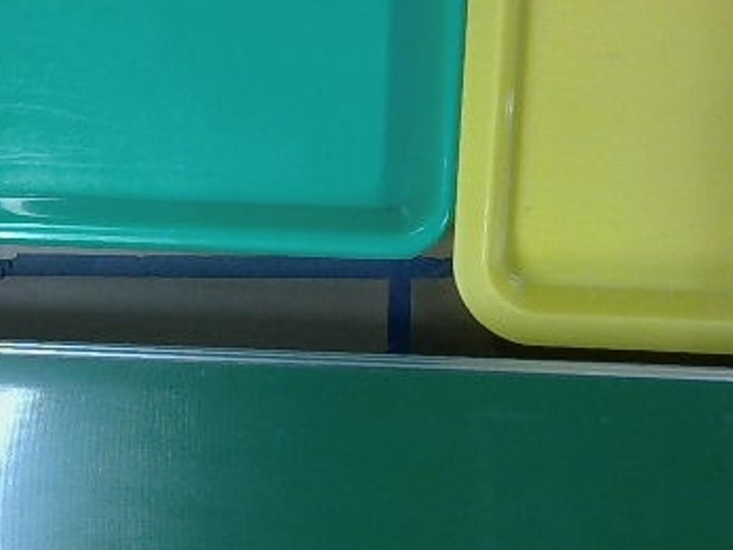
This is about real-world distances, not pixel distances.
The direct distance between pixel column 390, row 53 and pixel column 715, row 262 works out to 17.0 centimetres.
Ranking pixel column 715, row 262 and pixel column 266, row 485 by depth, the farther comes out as pixel column 715, row 262.
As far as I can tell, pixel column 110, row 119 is 43.3 centimetres from the camera.
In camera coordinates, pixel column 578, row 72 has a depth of 43.0 centimetres.
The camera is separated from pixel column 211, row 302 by 44.3 centimetres.
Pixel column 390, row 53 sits 42.9 centimetres from the camera.
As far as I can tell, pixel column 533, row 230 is 43.6 centimetres from the camera.
